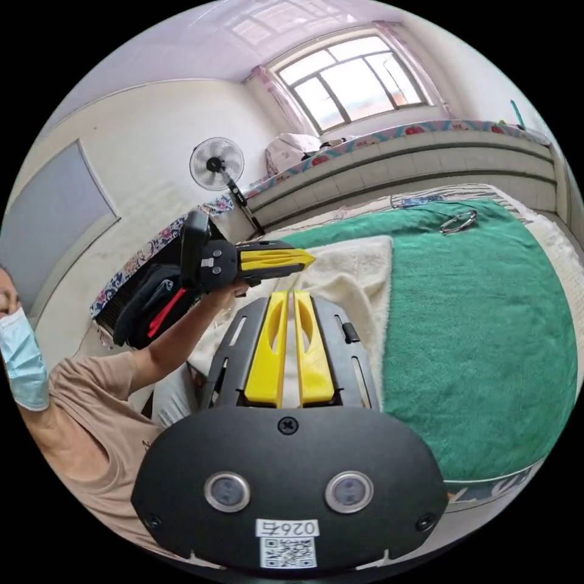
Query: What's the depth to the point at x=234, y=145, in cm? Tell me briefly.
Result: 96.3 cm.
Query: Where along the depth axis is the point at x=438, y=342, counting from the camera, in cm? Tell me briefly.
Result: About 20.7 cm from the camera.
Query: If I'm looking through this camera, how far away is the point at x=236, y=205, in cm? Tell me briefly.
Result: 167.6 cm or so.
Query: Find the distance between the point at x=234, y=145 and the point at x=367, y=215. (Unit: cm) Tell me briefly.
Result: Around 116.5 cm, point to point.
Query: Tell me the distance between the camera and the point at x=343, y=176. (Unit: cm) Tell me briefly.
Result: Roughly 115.8 cm from the viewpoint.
